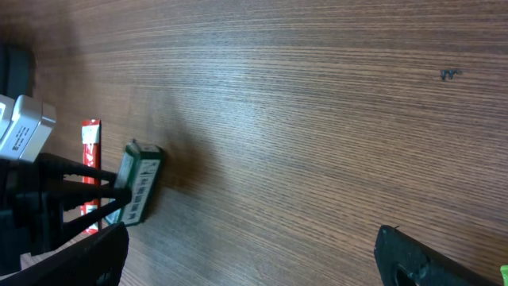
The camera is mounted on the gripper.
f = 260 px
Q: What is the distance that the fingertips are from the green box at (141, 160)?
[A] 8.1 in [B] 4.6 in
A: A
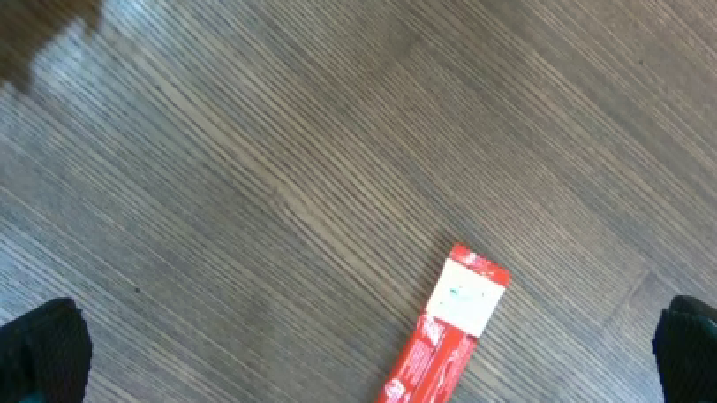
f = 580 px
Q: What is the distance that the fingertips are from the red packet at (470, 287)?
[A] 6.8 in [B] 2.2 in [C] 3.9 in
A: A
